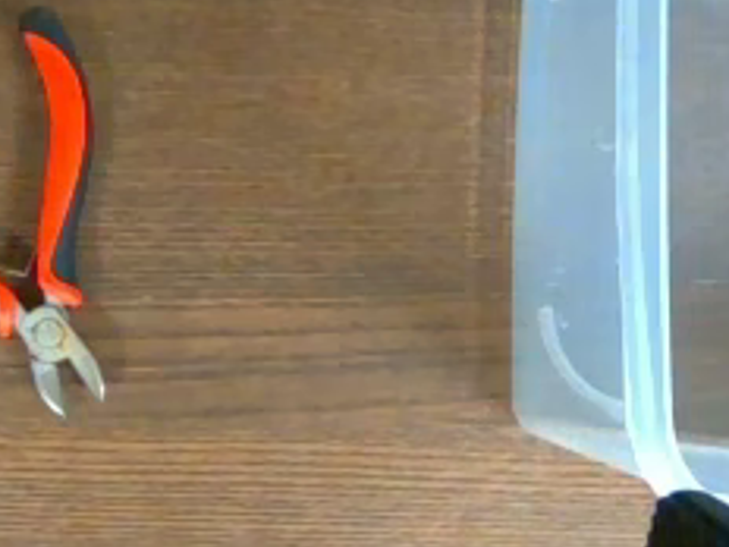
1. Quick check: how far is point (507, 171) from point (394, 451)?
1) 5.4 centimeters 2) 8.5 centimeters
2)
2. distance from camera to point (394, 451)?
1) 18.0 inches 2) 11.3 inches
2)
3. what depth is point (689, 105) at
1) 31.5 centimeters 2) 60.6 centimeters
1)
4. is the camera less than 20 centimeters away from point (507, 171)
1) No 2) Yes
1)
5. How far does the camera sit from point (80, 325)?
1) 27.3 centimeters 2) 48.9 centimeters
1)
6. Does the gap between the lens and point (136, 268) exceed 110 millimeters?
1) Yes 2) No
1)
